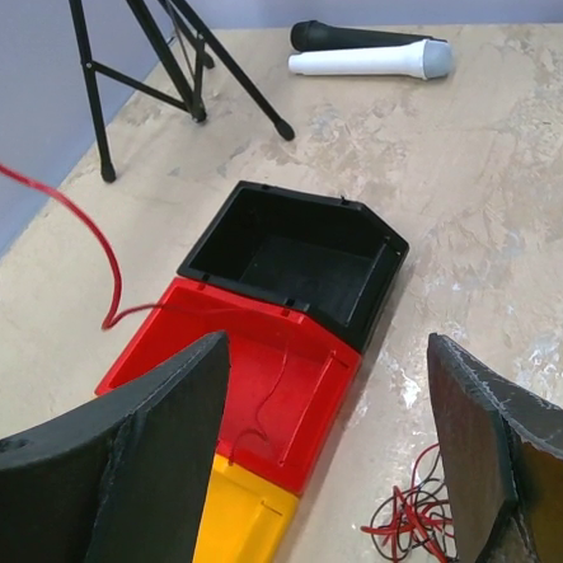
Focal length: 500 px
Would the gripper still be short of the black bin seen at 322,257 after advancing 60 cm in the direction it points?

No

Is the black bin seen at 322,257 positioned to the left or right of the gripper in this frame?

Left

